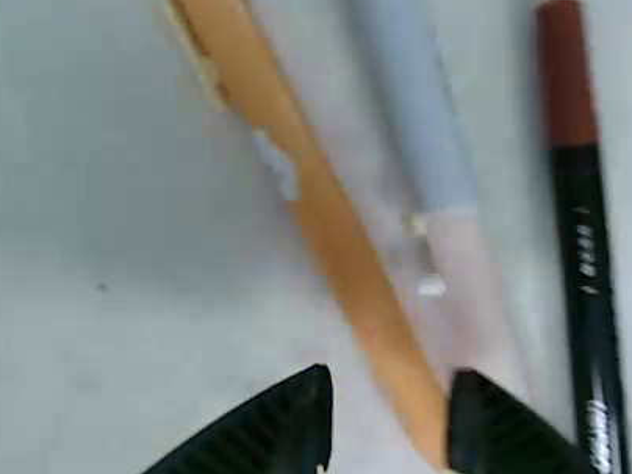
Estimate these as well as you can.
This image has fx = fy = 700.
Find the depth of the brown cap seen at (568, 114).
About 14.0 cm

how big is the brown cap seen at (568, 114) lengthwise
About 2.8 cm

